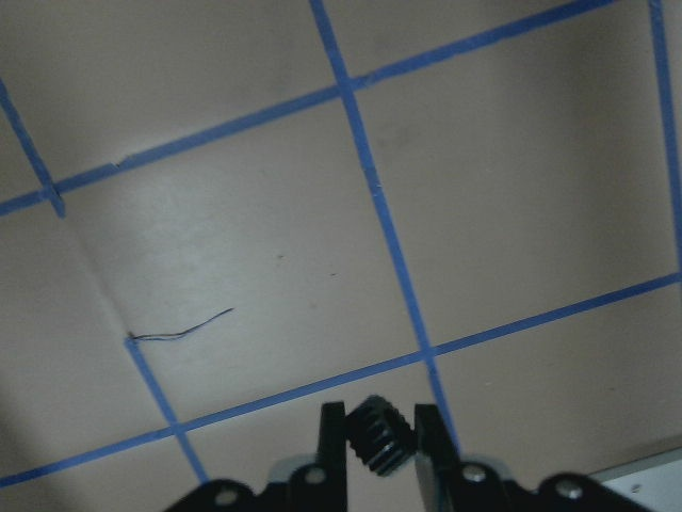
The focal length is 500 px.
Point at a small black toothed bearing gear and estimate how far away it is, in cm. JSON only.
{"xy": [379, 434], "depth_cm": 14.5}
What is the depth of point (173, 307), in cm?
42.9
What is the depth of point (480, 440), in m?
0.487
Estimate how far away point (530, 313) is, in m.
0.445
